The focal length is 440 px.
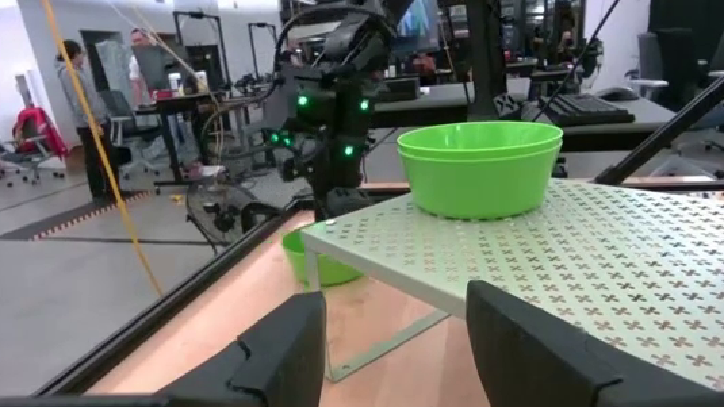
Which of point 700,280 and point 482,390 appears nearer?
point 700,280

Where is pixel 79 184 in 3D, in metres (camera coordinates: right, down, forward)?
(-3.312, -0.221, 5.020)

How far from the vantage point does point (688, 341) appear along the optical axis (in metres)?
0.161

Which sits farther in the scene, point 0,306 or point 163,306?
point 0,306

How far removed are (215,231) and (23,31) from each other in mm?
4362

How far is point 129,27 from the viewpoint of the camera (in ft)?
16.030

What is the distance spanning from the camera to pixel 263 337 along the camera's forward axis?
0.074 meters

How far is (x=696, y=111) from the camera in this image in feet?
2.098

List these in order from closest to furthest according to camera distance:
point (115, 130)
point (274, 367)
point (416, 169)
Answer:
point (274, 367), point (416, 169), point (115, 130)

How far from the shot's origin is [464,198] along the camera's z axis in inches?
11.54

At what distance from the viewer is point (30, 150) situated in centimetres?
503.7

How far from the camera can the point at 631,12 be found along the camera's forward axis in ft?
12.452

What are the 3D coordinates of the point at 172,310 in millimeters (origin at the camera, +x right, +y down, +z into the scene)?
(-207, 117, 467)

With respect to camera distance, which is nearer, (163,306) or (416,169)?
(416,169)

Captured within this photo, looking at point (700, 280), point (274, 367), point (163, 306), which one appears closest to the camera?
point (274, 367)

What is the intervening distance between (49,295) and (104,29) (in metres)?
3.637

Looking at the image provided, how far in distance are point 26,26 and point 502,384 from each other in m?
6.468

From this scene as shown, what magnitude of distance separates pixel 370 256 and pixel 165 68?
4.231 metres

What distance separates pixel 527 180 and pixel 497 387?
22.7 cm

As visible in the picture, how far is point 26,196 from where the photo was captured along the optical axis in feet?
15.414

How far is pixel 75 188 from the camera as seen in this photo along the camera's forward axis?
191.36 inches

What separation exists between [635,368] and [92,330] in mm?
2363

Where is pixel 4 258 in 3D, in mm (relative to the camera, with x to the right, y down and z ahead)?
(-2512, 389, 2971)
